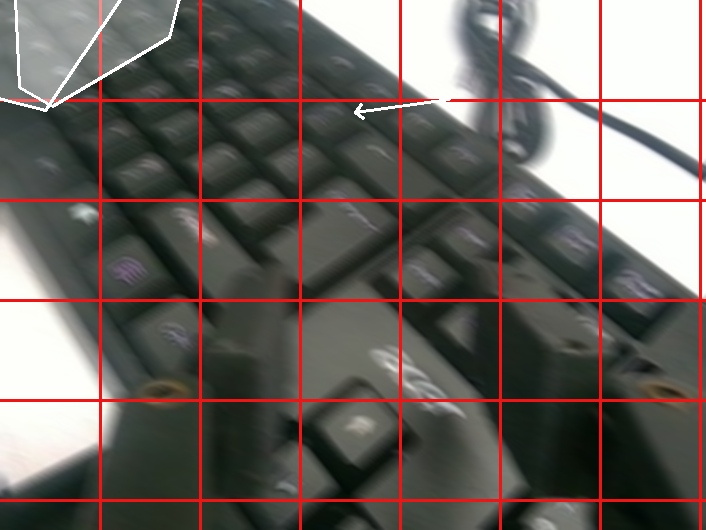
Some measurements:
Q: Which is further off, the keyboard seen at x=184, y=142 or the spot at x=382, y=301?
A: the keyboard seen at x=184, y=142
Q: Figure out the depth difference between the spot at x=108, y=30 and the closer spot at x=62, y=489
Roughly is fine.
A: 0.13 metres
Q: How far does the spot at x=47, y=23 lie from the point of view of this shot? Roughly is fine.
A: 0.19 metres
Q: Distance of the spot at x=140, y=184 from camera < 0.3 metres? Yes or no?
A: yes
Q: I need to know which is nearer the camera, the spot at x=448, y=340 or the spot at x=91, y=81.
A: the spot at x=448, y=340
